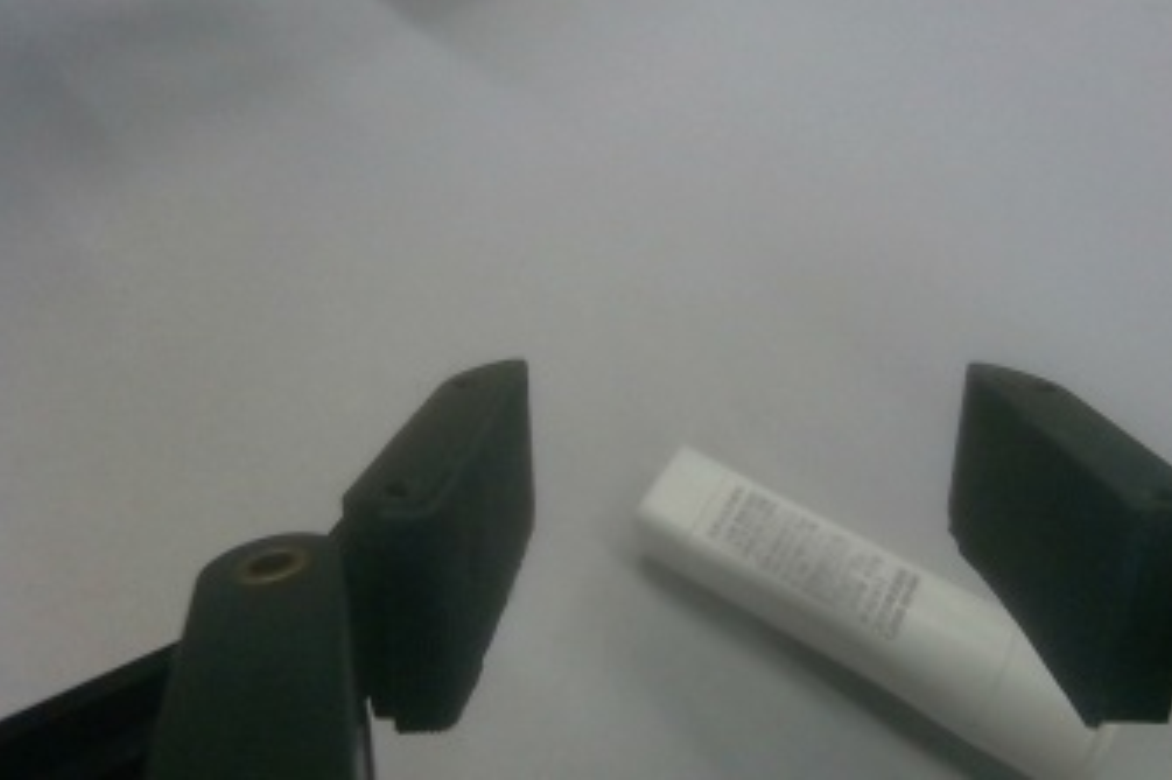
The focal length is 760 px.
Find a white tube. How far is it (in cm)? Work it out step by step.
Pixel: (893, 620)
Endpoints: (852, 665), (909, 568)
Size in pixels = sqrt((909 - 852)^2 + (665 - 568)^2) = 113 px
Actual size: about 2.0 cm
Distance from the camera = focal length * actual size / size in pixels = 760 * 2.0 / 113 = 13.5 cm
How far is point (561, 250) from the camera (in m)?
0.213
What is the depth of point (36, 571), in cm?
16.1
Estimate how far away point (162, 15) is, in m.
0.280
